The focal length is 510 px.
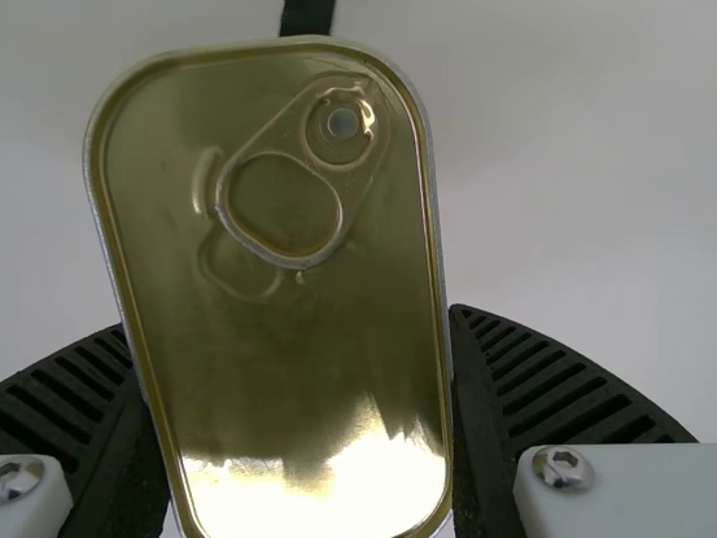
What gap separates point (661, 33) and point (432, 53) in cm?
9.9

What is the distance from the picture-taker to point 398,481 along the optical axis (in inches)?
3.61

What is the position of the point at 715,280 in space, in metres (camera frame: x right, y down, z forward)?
(0.163, 0.005, 0.231)

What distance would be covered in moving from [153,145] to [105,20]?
0.454 feet

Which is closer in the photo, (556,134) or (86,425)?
(86,425)

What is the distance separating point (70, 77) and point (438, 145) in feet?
0.457

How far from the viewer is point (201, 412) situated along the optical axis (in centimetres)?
8.6

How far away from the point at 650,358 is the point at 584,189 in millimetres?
85

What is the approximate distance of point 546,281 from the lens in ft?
0.718

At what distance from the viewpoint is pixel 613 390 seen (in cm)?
8.1

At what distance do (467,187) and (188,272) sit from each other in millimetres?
149

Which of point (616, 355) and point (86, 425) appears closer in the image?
point (86, 425)

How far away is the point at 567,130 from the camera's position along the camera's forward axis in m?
0.212

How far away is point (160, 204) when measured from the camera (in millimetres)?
81

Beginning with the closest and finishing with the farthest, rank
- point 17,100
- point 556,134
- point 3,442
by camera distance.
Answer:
point 3,442
point 17,100
point 556,134

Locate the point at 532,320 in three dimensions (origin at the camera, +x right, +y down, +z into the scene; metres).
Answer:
(0.075, 0.023, 0.220)

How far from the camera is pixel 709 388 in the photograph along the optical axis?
0.779 ft

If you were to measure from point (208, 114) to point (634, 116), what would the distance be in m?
0.199

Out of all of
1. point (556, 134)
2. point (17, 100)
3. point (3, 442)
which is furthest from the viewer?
point (556, 134)

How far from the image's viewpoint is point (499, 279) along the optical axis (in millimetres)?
216

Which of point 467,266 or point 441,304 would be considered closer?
point 441,304

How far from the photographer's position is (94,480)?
0.070 m

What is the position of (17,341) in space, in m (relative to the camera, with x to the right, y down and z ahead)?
(-0.130, 0.028, 0.191)
